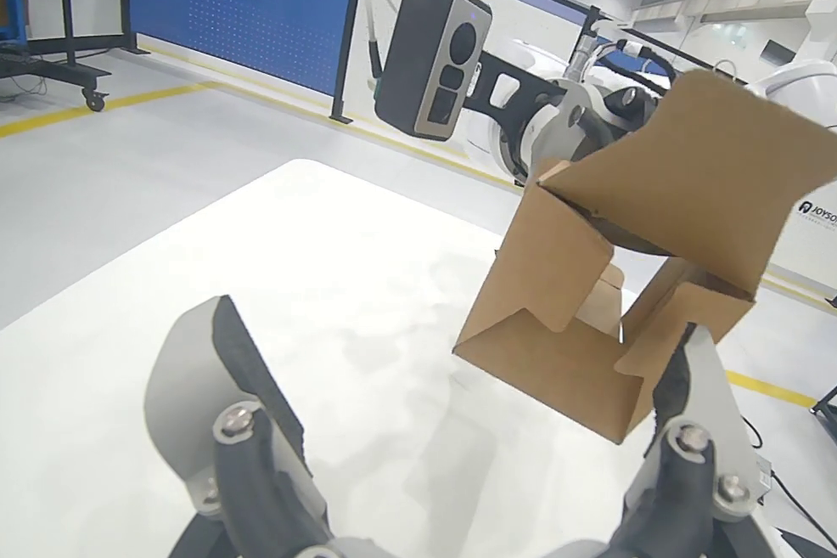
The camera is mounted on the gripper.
A gripper closing on the carton @ (716, 171) needs an opening of about 0.08 m.
